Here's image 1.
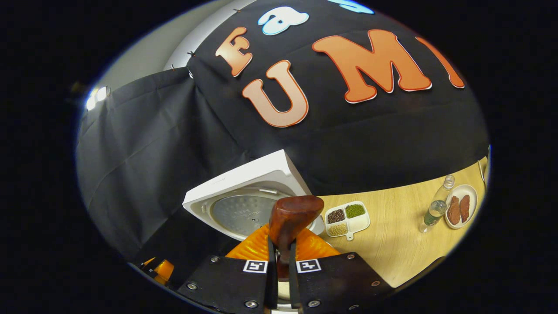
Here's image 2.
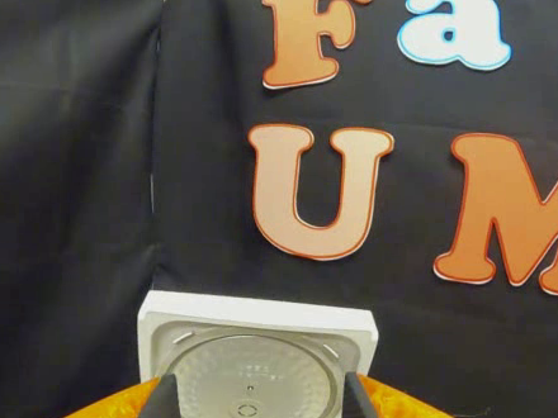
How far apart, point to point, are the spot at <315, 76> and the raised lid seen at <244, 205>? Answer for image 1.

0.516 meters

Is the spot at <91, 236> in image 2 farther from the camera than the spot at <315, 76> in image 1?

Yep

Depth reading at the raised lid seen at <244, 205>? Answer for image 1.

0.209 meters

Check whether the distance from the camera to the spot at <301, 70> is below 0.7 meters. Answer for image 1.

Yep

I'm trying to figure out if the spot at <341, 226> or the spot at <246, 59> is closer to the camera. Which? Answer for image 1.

The spot at <341, 226>

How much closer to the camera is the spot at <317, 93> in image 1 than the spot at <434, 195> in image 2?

0.247 meters

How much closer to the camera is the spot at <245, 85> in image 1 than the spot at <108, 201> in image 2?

0.317 meters

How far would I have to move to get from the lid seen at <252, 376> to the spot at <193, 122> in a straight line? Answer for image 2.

0.803 meters

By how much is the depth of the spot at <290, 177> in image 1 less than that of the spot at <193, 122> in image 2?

0.861 meters

